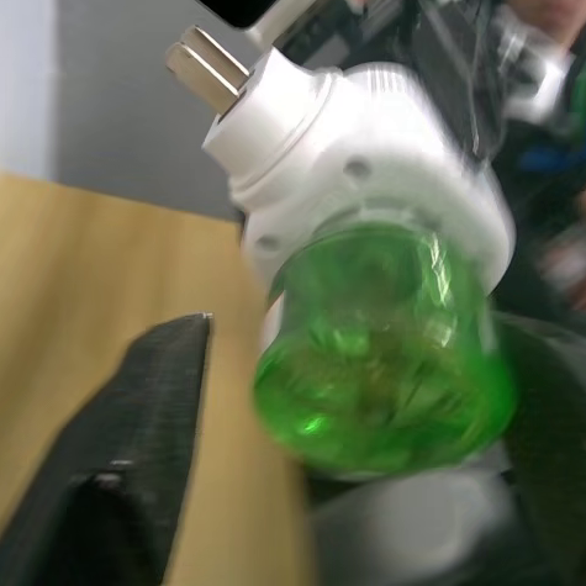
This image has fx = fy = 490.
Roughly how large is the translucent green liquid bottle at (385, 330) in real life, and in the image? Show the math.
Actual size ≈ 4.6 cm
Edge pixels: (385, 225), (385, 473)
Size in the image = 473 - 225 = 248 px
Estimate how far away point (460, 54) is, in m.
0.11
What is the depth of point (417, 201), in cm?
9.7
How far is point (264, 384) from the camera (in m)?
0.08
